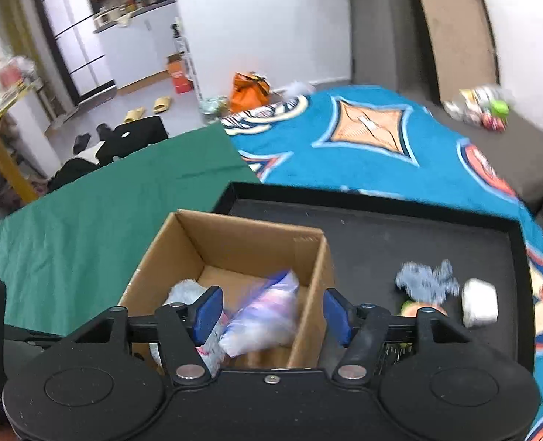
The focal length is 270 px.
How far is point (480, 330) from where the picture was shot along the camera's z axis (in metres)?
0.218

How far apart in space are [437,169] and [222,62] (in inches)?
54.00

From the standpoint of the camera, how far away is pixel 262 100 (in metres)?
1.266

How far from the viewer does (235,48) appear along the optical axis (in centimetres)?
129.6

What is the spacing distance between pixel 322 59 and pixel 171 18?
1.488m

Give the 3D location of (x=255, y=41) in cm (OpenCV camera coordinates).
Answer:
(-8.8, -97.9, 128.0)

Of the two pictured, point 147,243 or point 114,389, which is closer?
point 114,389

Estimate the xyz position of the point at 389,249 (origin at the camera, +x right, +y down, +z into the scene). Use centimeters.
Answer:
(14.0, 3.4, 30.4)

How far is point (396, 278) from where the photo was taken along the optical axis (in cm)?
26.8

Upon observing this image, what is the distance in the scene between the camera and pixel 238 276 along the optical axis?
30.2 cm

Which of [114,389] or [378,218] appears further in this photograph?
[378,218]

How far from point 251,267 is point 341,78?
1628mm

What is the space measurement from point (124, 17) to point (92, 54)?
2.677ft

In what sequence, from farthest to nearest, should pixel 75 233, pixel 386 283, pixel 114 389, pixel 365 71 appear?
pixel 365 71 → pixel 75 233 → pixel 386 283 → pixel 114 389

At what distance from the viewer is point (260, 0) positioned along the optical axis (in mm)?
1097

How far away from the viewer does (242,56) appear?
1338 mm

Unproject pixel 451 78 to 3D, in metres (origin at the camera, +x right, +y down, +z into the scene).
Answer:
(0.477, -0.380, 0.544)

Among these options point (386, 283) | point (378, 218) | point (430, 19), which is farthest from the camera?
point (430, 19)

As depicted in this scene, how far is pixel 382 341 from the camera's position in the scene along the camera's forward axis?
6.8 cm

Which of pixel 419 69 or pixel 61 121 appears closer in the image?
pixel 419 69

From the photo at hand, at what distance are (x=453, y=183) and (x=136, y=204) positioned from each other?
525 millimetres

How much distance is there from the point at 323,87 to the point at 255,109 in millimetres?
1153

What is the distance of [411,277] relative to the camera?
259 millimetres
